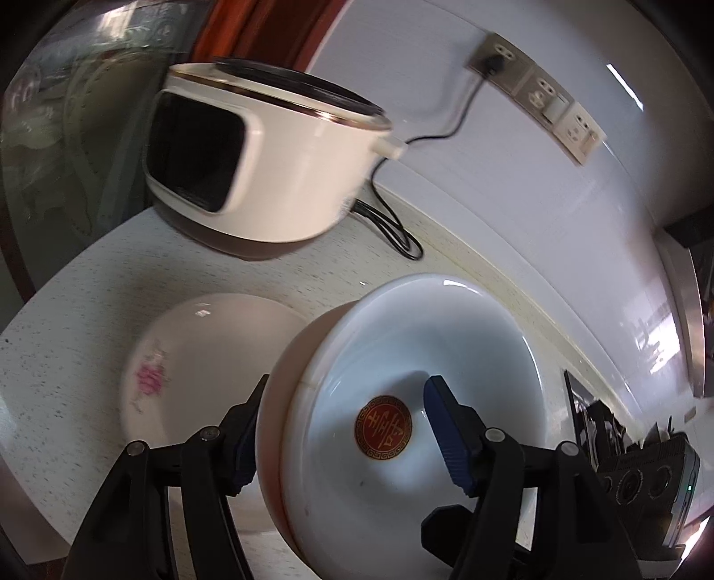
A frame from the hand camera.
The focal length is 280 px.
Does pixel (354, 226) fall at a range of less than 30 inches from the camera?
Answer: Yes.
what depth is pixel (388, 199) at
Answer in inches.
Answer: 17
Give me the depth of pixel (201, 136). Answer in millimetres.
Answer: 139
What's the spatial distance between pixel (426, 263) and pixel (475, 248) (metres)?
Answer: 0.12
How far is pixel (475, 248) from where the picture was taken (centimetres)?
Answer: 46
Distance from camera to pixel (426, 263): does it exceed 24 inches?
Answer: No.
